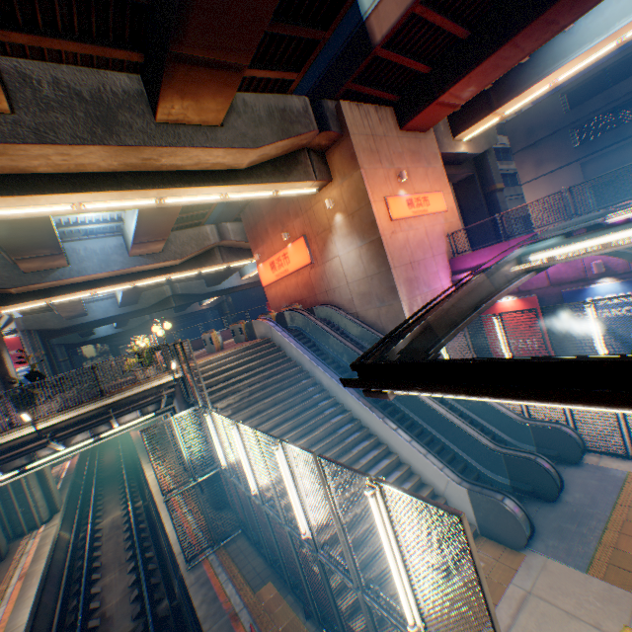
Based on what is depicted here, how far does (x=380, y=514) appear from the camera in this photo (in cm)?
396

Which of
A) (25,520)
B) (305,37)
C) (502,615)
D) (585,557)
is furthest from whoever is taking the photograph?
(25,520)

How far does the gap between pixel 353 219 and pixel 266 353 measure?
24.1 feet

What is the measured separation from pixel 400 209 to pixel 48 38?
1259 centimetres

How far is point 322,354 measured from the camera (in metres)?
15.3

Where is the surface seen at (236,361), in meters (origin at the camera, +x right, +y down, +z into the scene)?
(-3.44, 1.98, 13.66)

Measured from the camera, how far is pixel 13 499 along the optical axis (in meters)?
16.9

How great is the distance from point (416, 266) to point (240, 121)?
9.38m

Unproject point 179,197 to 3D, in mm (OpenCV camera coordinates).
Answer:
(-5079, -4382, 11734)

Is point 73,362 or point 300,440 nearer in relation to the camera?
point 300,440

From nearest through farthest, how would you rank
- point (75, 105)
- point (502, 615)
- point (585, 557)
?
point (502, 615)
point (585, 557)
point (75, 105)

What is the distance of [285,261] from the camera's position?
65.7ft

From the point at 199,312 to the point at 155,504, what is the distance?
57921 mm

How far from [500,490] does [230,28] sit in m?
12.9

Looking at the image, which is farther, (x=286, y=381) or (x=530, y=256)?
(x=286, y=381)

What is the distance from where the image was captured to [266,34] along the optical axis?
387 inches

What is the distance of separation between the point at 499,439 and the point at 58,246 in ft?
71.8

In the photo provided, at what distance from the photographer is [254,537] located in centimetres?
1046

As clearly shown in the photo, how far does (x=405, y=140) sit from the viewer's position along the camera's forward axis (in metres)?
15.7

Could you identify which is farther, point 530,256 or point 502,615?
point 502,615

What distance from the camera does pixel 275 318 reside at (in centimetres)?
1888

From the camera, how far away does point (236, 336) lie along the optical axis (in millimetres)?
18797

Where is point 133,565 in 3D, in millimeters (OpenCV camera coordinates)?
(-7716, 10560, 13383)
